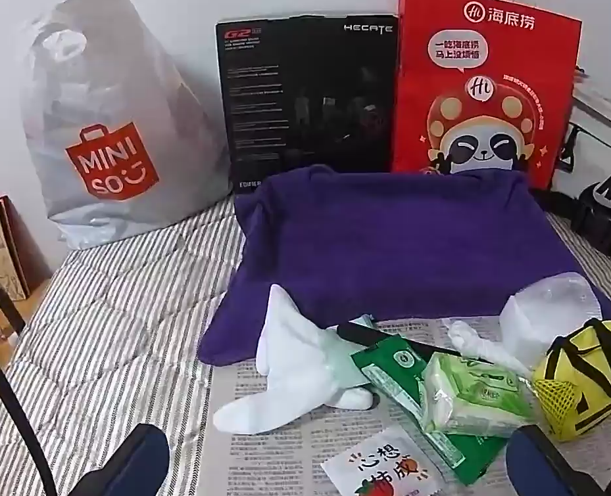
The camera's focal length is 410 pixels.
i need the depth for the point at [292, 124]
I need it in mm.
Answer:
503 millimetres
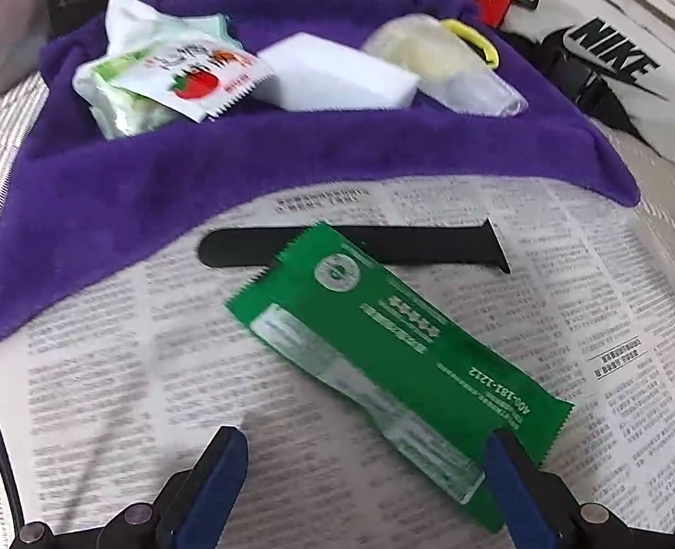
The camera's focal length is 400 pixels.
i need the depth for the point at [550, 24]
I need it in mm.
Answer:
320 millimetres
